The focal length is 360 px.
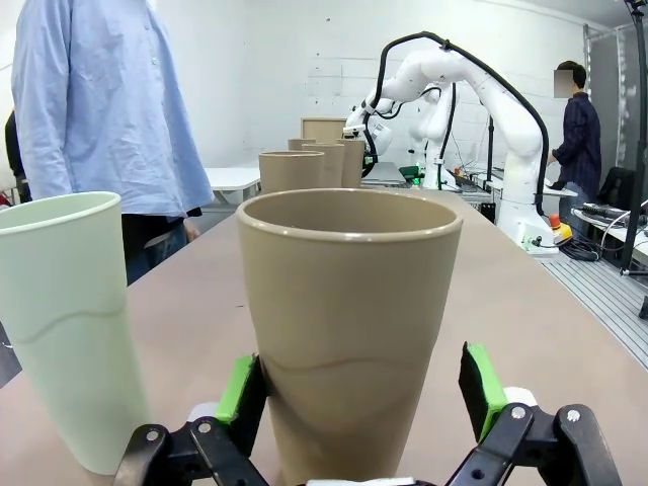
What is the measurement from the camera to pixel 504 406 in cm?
8.8

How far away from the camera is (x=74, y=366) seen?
144 millimetres

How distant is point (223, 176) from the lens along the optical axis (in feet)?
5.077

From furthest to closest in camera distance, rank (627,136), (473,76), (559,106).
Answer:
(559,106) > (627,136) > (473,76)

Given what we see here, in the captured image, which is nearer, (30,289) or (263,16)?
(30,289)

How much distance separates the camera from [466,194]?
6.886 ft

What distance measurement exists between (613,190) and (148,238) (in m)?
3.375

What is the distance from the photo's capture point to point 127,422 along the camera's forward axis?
0.175 metres

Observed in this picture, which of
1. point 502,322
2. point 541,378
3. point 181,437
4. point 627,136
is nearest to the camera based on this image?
point 181,437

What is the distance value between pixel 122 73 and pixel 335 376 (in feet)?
2.258

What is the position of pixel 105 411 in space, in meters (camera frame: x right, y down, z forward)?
(-0.123, 0.081, 0.162)

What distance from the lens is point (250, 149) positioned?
11.545ft

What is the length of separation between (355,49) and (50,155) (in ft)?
11.057

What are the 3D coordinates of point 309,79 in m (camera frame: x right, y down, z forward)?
(-0.215, -1.781, 3.265)

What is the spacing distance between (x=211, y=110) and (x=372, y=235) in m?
2.856

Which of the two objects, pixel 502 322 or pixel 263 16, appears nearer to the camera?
pixel 502 322

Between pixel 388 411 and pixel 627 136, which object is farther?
pixel 627 136

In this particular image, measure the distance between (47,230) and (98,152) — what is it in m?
0.555

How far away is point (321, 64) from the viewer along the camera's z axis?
10.527 ft

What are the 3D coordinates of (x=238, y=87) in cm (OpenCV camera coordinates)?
(-85.2, -160.1, 302.7)

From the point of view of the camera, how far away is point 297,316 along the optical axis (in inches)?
4.53

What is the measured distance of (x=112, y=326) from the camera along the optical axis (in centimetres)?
16.0

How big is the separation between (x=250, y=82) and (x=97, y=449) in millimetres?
3679
